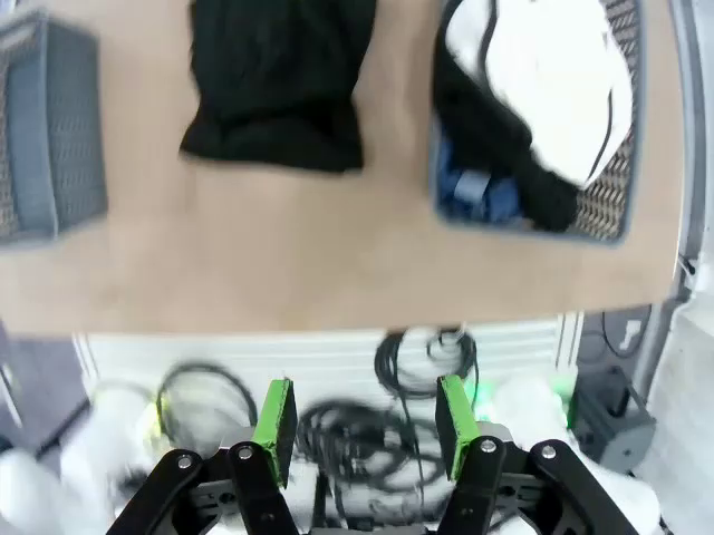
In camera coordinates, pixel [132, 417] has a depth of 68.5 cm.
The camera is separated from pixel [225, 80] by 39.2 cm.
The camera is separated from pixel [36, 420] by 172.9 cm.
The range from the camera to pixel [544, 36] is 28.8 cm.
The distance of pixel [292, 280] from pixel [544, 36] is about 40.4 cm.
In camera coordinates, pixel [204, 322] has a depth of 54.0 cm.
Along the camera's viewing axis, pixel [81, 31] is 37.3 cm out.
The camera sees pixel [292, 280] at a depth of 51.7 cm.
